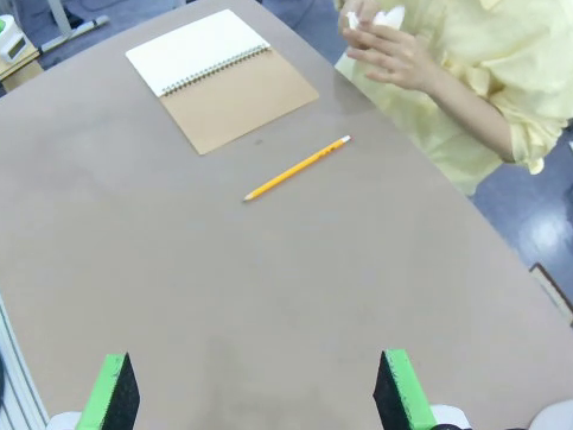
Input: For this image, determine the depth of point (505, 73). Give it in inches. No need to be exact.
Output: Approx. 21 in.
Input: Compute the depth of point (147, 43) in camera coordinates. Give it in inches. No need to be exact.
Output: Approx. 27 in.
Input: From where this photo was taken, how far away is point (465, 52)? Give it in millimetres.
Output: Approx. 565 mm.
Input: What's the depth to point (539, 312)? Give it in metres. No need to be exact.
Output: Approx. 0.48 m.
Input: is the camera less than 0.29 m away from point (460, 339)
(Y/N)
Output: N.
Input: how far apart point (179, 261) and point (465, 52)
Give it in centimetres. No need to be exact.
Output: Approx. 49 cm.
